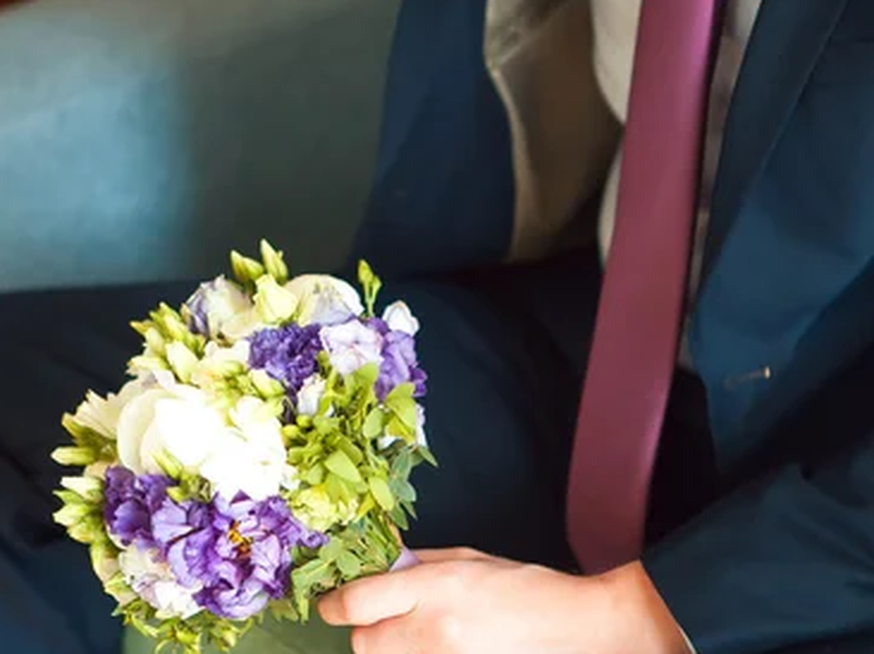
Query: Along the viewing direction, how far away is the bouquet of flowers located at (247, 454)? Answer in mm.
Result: 1330 millimeters
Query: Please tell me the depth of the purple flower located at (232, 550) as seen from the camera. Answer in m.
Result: 1.352 meters
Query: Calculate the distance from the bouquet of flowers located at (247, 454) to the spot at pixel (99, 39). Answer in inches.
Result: 27.8 inches
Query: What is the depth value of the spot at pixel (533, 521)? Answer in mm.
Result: 1713 millimeters
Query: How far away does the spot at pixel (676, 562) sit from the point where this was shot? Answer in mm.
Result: 1519 millimeters
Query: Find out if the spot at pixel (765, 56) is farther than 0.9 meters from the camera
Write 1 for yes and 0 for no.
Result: 1
